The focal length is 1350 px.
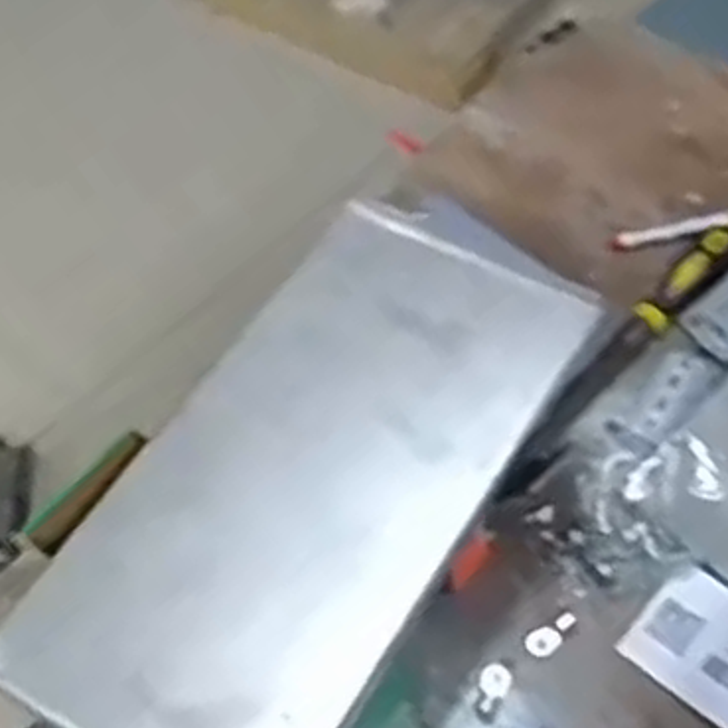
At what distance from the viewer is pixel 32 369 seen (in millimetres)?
2323

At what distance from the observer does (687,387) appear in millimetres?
944

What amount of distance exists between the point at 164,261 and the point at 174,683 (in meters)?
1.605

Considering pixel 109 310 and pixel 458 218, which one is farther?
pixel 109 310

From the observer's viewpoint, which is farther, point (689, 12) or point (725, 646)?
point (689, 12)

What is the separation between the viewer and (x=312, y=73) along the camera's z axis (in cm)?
216.7

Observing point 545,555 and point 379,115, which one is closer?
point 545,555

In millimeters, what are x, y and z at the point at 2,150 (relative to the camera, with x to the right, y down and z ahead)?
(-593, -352, 2256)

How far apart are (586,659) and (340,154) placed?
1.476 m

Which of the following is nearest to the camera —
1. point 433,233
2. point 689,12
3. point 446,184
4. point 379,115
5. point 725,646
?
point 725,646

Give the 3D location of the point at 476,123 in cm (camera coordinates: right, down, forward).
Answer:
(9.5, -20.5, 113.5)

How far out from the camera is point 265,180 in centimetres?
224.0

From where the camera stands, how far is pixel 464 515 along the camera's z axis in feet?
2.635

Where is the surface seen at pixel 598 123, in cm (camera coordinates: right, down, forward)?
(19.4, -19.9, 109.6)

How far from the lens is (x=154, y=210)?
2280mm

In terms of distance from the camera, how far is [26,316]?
230.9cm

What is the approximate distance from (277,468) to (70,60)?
156.7 cm

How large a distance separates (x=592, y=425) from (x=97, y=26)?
1497 millimetres

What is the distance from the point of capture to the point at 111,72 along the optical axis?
2.209 meters

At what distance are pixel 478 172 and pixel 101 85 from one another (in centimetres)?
128.1

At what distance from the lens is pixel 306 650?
763 millimetres

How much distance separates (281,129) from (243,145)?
68mm

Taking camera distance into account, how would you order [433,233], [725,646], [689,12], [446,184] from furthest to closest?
[689,12] > [446,184] > [433,233] > [725,646]
